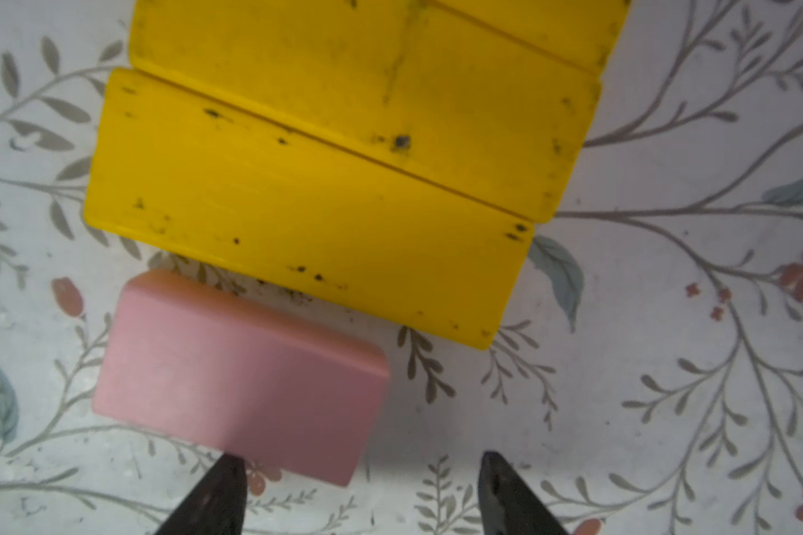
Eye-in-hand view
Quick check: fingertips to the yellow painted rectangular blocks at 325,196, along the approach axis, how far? 0.5 in.
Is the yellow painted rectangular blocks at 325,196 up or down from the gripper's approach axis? Up.
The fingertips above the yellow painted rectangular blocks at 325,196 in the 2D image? No.
